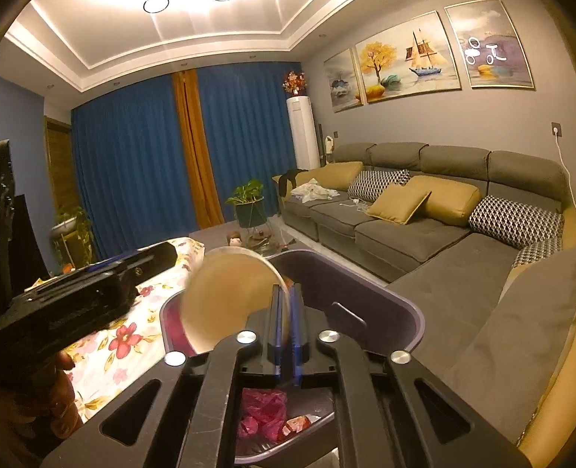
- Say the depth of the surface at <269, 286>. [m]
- 0.13 m
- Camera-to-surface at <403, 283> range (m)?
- 0.83 m
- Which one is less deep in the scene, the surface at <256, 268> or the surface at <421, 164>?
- The surface at <256, 268>
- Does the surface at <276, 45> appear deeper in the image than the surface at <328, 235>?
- Yes
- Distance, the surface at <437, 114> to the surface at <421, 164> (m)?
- 0.51 m
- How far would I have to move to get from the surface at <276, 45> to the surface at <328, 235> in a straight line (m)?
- 2.74 m
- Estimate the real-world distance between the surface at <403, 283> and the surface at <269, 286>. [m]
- 0.86 m
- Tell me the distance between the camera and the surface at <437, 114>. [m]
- 1.49 m
